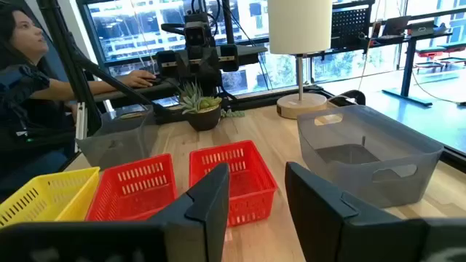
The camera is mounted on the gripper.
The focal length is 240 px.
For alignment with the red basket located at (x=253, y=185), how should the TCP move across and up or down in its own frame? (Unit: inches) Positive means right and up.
[0.7, -6.6]
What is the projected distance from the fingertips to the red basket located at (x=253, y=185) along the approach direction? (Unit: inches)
9.6
